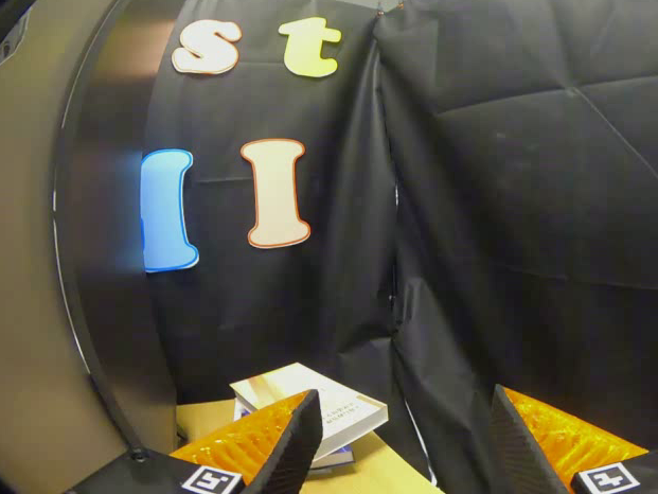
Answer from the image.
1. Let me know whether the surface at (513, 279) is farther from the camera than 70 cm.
No.
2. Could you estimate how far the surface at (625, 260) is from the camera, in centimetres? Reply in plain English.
The camera is 34.6 cm from the surface at (625, 260).
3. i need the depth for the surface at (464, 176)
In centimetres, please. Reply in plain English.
Depth: 61.5 cm.
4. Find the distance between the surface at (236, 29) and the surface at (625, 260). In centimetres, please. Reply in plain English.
Just about 105.6 cm.
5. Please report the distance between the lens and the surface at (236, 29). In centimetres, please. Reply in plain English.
Looks like 71.3 cm.
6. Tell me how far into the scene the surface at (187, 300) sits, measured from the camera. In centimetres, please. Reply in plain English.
The camera is 70.2 cm from the surface at (187, 300).
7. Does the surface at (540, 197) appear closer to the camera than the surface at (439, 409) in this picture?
Yes.
